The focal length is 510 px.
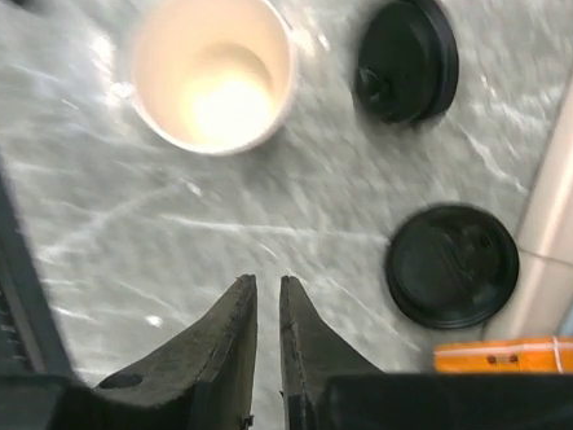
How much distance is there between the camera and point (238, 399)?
0.111 metres

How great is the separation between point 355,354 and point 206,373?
0.027 meters

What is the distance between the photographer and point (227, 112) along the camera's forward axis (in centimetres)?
37.4

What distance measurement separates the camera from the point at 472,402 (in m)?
0.033

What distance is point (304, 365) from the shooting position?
0.082m

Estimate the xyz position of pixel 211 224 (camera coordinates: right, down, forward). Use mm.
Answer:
(-56, 7, 384)

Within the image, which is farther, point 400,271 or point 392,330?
point 392,330

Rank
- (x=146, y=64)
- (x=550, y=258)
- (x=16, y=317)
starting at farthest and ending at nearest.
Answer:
(x=16, y=317), (x=550, y=258), (x=146, y=64)

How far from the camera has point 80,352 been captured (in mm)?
395

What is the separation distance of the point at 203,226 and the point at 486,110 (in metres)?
0.227

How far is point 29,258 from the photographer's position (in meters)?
0.387

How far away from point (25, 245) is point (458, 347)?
0.327 metres

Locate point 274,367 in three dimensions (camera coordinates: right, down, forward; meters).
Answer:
(-0.009, 0.119, 0.398)

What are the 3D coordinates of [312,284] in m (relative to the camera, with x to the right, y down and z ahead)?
(0.020, 0.053, 0.390)

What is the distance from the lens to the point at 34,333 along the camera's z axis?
39.4cm

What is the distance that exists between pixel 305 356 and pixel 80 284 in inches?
13.52

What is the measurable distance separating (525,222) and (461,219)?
5.9 cm

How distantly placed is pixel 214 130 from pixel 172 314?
144 mm

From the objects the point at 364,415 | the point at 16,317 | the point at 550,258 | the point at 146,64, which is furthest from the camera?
the point at 16,317

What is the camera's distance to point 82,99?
0.372m

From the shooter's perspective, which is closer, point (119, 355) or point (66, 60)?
point (66, 60)

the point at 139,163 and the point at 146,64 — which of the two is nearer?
the point at 146,64

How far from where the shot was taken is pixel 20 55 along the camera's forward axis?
368mm
